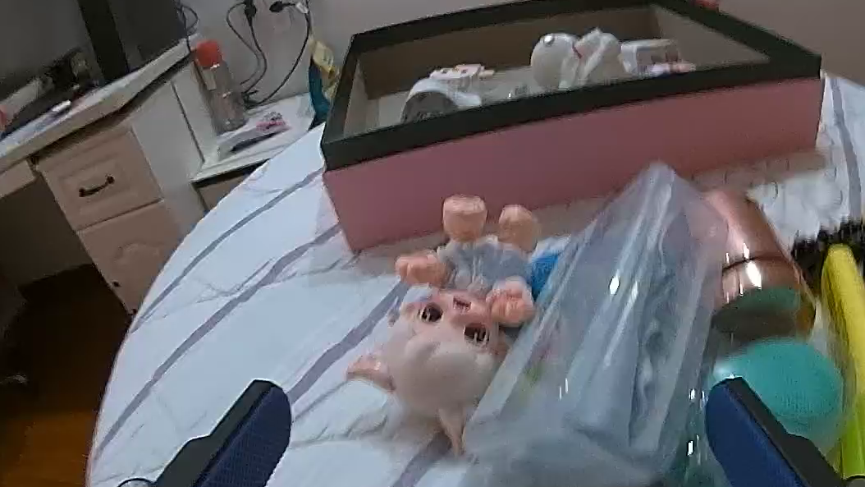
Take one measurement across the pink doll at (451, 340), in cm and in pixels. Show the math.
Real size ≈ 4.2 cm
Edge pixels: (406, 407), (481, 299)
Apparent size = √((481 - 406)² + (407 - 299)²) = 131 px
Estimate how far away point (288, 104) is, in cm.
128.7
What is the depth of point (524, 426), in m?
0.117
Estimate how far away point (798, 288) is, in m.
0.139
